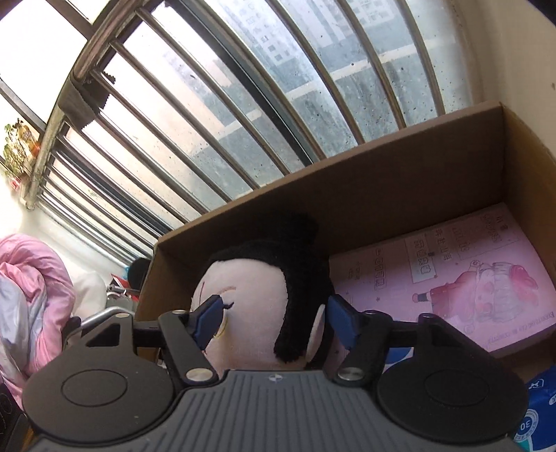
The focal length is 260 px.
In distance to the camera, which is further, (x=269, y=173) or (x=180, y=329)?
(x=269, y=173)

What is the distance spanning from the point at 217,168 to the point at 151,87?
1.108ft

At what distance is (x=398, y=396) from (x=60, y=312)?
0.56 m

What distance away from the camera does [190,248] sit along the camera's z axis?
270 mm

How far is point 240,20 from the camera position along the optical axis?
41.0 cm

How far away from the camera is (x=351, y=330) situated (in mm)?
89

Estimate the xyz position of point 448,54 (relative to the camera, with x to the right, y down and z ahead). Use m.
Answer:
(0.411, -0.430, 0.373)

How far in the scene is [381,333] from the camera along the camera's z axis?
76mm

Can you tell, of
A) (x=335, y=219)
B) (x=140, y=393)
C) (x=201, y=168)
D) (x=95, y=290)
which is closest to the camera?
(x=140, y=393)

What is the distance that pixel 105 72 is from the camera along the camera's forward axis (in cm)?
49.4

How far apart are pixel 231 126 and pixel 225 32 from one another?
0.893 ft

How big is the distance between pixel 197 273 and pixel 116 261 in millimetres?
1321

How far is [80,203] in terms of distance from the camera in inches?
37.35

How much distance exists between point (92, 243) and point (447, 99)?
171.5cm

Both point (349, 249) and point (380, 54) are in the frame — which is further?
point (380, 54)

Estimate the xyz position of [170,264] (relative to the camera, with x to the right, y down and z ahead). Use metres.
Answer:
(-0.125, 0.033, 0.288)

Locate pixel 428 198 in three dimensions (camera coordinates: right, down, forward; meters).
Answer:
(0.124, -0.031, 0.175)

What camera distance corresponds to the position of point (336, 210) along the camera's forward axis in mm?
203

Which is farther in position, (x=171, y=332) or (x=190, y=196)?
(x=190, y=196)

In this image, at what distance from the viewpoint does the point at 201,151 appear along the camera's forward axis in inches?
28.56

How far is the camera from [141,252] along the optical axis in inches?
48.42

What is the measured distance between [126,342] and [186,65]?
66.0 cm

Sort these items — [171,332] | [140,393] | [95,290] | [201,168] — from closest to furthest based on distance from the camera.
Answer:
[140,393], [171,332], [95,290], [201,168]
